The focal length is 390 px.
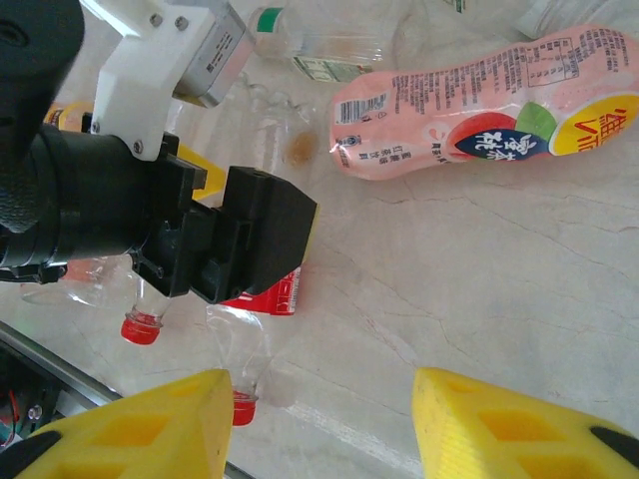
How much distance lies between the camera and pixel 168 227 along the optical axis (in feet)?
0.556

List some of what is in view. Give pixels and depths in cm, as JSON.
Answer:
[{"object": "green-capped bottle", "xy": [310, 45], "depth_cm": 30.3}, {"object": "pink bottle", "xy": [479, 110], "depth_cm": 21.8}]

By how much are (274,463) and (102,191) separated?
0.244 m

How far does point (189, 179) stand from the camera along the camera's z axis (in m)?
0.163

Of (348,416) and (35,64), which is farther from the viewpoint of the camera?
(348,416)

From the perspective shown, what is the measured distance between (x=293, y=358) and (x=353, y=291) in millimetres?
72

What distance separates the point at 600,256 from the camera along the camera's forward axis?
0.233 m

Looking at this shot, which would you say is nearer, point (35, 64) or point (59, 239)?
point (35, 64)

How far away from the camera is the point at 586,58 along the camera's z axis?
195 mm

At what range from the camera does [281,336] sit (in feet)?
1.029

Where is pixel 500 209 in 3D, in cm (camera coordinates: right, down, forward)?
(12.4, -2.1, 26.1)

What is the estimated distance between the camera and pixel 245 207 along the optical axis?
0.176 metres

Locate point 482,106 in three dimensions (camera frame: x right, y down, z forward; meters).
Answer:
(0.093, -0.075, 0.217)

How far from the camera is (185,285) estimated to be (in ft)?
0.585

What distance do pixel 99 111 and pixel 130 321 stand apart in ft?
0.694

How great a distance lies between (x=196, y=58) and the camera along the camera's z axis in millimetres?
168

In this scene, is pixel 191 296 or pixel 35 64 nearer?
pixel 35 64

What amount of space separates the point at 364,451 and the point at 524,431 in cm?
23.0
